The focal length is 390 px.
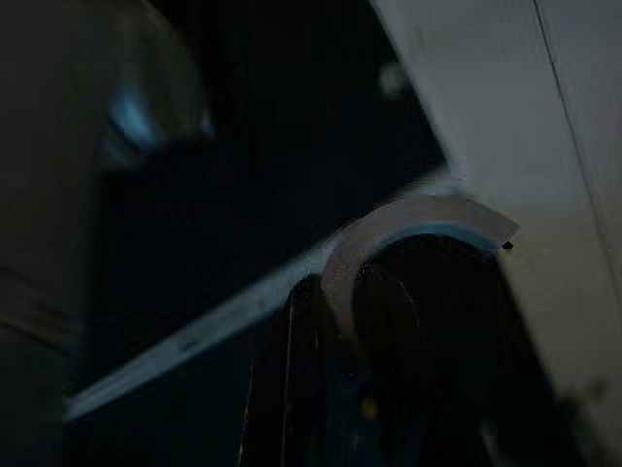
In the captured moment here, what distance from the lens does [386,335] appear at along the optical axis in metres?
0.079

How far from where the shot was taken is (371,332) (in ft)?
0.257

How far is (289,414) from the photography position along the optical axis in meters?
0.070

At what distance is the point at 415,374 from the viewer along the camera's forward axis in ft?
0.233

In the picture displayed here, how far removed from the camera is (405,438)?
67 mm

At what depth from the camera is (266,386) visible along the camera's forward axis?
7.2cm

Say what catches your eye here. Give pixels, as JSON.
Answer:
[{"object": "curved white-and-blue scrap", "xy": [414, 229]}]

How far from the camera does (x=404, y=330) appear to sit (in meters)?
0.080

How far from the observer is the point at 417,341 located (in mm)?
77
